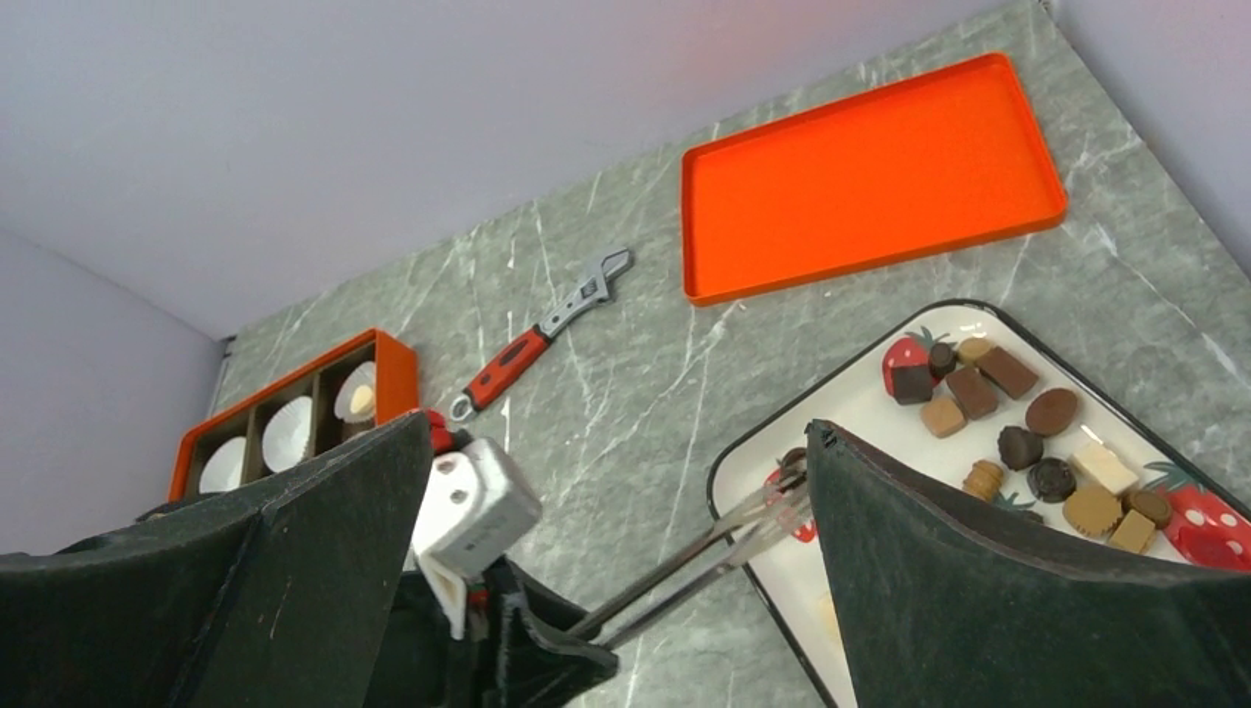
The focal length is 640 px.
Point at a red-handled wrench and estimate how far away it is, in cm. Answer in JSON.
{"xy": [605, 266], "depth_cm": 68.1}
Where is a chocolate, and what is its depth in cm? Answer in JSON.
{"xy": [1000, 368], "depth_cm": 45.1}
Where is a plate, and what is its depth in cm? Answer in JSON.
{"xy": [288, 431], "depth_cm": 74.9}
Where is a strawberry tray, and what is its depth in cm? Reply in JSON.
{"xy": [1206, 534], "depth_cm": 36.7}
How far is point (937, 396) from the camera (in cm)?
47.5
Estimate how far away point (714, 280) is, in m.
0.62
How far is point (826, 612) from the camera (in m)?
0.44
